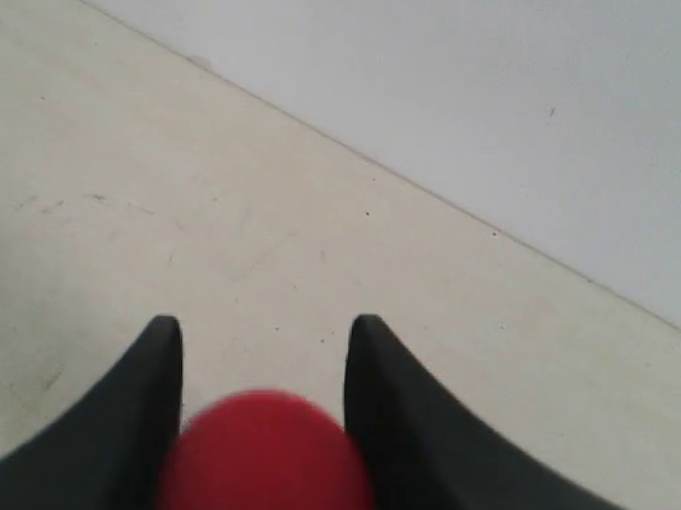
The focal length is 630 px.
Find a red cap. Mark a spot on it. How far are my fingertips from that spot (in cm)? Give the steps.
Where the fingertips would meet: pixel (268, 361), depth ≈ 12.0 cm
Red cap: pixel (263, 460), depth ≈ 9.1 cm
Forward = object depth − fingertip depth = 9.1 − 12.0 = -2.9 cm
Right of the fingertips ≈ -0.1 cm
Down from the fingertips ≈ 0.7 cm
Total distance = √(forward² + right² + down²) = √((-2.9)² + (-0.1)² + 0.7²) = 3.0 cm
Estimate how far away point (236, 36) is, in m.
0.388
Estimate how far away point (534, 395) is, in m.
0.322
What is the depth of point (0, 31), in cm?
45.2
